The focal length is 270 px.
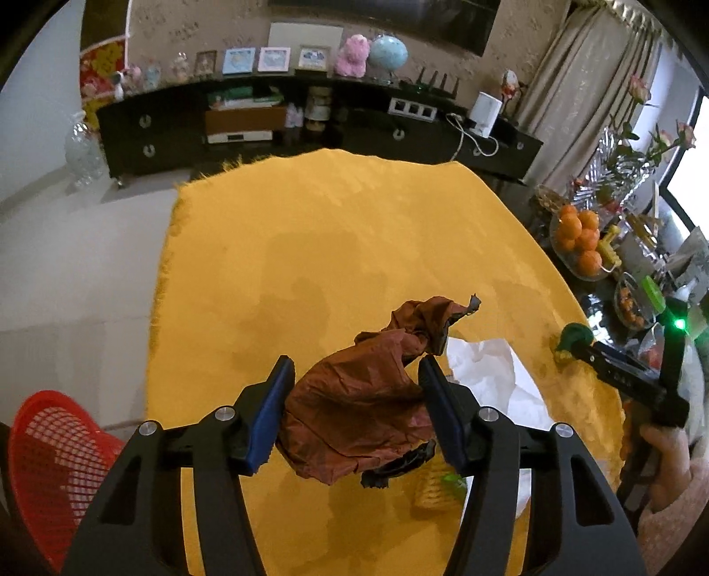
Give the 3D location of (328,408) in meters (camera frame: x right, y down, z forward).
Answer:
(-0.010, 0.042, 0.094)

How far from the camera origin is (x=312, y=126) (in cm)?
110.1

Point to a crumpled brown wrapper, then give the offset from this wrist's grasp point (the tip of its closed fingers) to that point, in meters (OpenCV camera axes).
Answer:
(363, 407), offset (0.004, 0.007, -0.035)

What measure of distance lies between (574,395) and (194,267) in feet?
1.416

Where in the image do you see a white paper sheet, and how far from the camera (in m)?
(492, 380), 0.170 m

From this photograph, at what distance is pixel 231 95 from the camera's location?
786mm

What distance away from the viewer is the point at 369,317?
0.238 meters

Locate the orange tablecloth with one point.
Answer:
(332, 248)

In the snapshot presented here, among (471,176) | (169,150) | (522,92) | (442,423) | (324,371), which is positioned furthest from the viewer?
(522,92)

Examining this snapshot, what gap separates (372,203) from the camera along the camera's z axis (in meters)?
0.349

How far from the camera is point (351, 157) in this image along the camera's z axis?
1.393 ft

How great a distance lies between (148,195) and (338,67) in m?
0.915

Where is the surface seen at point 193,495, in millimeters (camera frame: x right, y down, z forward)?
(-106, 133, 121)

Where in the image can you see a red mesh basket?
[48, 461]

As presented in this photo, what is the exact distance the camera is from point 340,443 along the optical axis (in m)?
0.090

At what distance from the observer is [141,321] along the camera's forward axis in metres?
0.539

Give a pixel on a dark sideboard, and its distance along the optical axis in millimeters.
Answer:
(274, 128), 948 millimeters

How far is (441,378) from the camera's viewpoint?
3.60 inches

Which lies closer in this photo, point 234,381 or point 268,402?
point 268,402

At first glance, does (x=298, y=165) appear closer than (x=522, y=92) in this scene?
Yes

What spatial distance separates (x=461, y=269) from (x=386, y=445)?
0.834 feet
